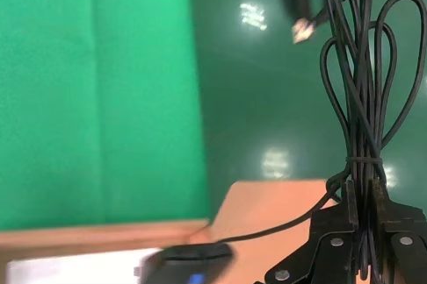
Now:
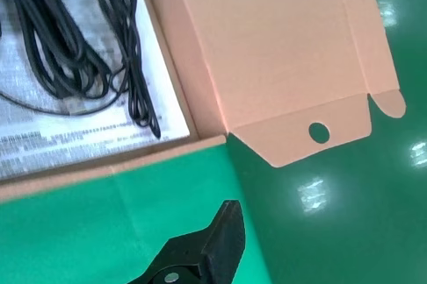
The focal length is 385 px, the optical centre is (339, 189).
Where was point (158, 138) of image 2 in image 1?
out of view
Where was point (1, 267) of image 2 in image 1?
out of view
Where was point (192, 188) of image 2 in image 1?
out of view
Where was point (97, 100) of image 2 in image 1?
out of view
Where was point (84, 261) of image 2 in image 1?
out of view
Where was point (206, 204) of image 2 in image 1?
out of view
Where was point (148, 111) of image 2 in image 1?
out of view
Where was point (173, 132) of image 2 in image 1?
out of view
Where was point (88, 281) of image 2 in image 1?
out of view
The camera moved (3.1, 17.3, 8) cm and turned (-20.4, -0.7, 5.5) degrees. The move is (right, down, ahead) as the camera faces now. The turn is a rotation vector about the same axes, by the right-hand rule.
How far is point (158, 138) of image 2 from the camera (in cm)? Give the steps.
In image 1: out of view, so can't triangulate
Depth ≈ 36.1 cm
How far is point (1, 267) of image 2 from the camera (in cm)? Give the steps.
In image 1: out of view, so can't triangulate
Depth ≈ 27.8 cm
